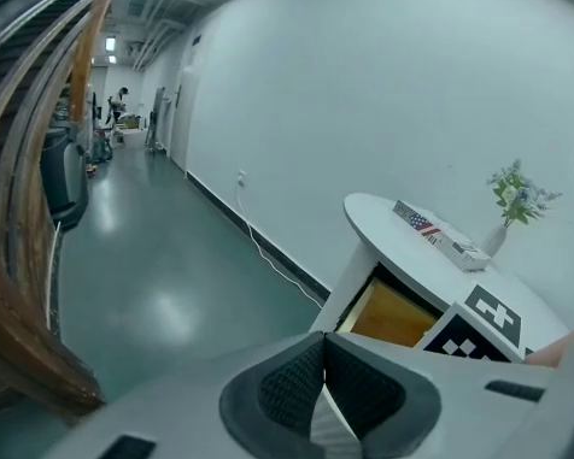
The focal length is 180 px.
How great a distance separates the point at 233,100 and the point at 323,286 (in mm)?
1578

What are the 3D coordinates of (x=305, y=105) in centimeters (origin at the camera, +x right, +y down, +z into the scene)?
(8.1, -68.8, 91.2)

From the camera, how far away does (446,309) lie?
15.6cm

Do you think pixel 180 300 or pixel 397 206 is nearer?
pixel 397 206

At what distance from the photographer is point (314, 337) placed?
0.09 metres

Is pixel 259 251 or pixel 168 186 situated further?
pixel 168 186

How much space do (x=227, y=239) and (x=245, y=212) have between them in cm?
25.0

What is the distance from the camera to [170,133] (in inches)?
101.32

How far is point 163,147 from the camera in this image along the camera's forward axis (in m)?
2.86

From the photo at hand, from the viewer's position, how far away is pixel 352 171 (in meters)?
0.81

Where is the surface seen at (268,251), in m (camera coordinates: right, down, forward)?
(-0.139, 0.157, 1.335)

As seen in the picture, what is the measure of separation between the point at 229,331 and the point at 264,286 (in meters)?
0.36

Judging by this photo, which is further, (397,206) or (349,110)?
(349,110)

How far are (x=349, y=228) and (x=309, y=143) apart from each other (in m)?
0.50

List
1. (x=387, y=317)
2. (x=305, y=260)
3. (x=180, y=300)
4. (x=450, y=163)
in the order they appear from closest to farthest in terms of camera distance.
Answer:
1. (x=387, y=317)
2. (x=450, y=163)
3. (x=180, y=300)
4. (x=305, y=260)

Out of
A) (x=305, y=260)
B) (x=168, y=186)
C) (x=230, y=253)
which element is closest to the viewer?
(x=305, y=260)

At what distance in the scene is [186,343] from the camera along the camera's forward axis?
27.50 inches

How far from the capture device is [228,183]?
1556mm

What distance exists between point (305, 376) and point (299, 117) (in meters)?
1.13

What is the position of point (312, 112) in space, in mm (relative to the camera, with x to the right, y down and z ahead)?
(119, -629, 890)

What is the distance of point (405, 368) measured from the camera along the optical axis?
0.05m

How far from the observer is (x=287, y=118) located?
101.0 cm

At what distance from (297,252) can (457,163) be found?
37.91 inches
